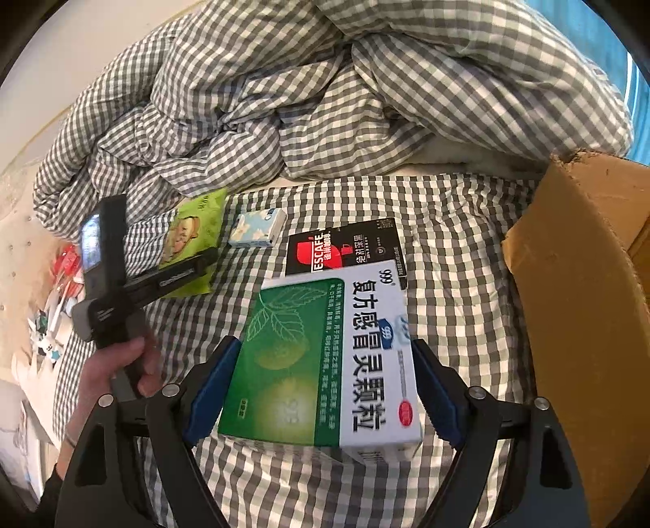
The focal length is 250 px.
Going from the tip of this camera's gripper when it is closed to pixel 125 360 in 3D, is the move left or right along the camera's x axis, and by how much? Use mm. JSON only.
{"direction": "left", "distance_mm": 161}

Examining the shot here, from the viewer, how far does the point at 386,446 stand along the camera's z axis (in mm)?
67

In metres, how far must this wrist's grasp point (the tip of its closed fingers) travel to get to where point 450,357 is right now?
0.13

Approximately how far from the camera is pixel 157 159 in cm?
37.9

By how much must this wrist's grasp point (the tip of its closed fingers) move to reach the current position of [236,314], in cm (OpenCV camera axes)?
(-10.1, 1.0, 13.6)

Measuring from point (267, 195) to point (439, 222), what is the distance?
0.24 m

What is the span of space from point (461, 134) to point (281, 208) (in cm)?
23.4

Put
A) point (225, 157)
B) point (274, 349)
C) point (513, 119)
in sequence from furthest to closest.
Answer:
point (225, 157), point (513, 119), point (274, 349)

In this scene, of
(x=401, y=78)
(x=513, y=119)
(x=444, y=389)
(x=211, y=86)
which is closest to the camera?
(x=444, y=389)

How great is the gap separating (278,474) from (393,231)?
0.26 meters

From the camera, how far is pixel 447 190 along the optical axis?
0.925 feet

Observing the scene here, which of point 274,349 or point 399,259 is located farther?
point 399,259

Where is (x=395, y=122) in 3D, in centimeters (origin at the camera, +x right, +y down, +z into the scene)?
(9.2, -19.8, 27.9)

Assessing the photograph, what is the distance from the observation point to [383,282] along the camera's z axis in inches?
4.72

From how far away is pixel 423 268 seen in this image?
0.24 metres

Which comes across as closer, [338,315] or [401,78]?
[338,315]

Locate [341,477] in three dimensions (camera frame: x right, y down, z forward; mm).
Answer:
(13, 167, 155)

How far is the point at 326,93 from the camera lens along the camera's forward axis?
0.912ft

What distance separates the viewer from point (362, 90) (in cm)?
24.7

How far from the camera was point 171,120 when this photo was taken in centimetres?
29.2

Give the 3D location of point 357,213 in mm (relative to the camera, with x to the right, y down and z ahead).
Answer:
(39, -74, 305)

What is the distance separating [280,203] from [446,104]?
0.808 ft

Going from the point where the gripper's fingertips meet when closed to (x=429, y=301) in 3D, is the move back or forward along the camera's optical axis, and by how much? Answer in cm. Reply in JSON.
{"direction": "forward", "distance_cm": 9.5}

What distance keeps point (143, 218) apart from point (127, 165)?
5.14 inches

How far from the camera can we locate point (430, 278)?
237 mm

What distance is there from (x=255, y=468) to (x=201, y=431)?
0.17 meters

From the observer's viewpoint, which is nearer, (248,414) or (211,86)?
(248,414)
